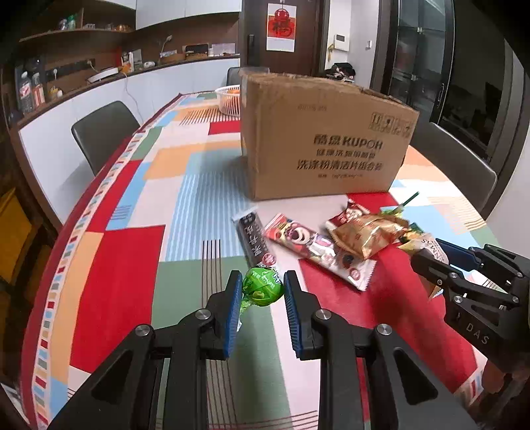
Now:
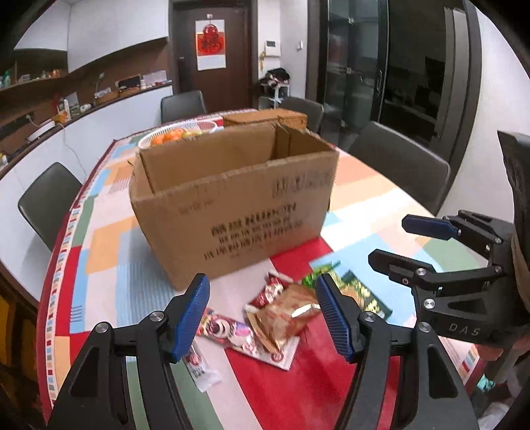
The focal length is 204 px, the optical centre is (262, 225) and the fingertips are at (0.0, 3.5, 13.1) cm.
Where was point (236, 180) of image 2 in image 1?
[348, 97]
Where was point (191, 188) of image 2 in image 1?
[315, 88]
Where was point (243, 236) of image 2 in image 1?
[336, 156]
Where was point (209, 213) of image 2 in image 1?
[319, 119]
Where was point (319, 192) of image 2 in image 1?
[400, 142]
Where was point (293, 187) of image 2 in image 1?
[384, 126]
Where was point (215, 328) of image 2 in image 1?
[294, 234]
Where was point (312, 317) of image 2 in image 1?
[393, 238]
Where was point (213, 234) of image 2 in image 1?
[314, 142]
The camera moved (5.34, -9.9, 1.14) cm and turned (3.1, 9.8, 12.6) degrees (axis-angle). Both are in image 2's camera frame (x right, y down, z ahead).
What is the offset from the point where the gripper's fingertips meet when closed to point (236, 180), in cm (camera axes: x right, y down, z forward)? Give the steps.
Same point in image 1: (348, 97)
Lens distortion: too large to triangulate
Depth ≈ 17.9 cm
Right of the camera = (x - centre x) × depth / focal length = (236 - 262) × 17.9 / 204 = -2.3 cm
Down from the camera = (y - centre y) × depth / focal length = (180 - 225) × 17.9 / 204 = -3.9 cm
From the fingertips = (right, down, depth) - fingertips = (-2.3, -3.9, 17.9) - (0.0, 3.5, 13.1) = (-2.3, -7.4, 4.8) cm
Would the fingertips close on that exact spot? no
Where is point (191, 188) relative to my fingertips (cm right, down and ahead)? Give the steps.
Same point in image 1: (315, 88)
Lens distortion: too large to triangulate
Depth ≈ 16.4 cm
Right of the camera ≈ -6.0 cm
Down from the camera ≈ -3.2 cm
From the fingertips = (right, down, depth) - fingertips = (-6.0, -3.2, 16.4) - (0.0, 3.5, 13.1) = (-6.0, -6.7, 3.3) cm
Would the fingertips close on that exact spot? no
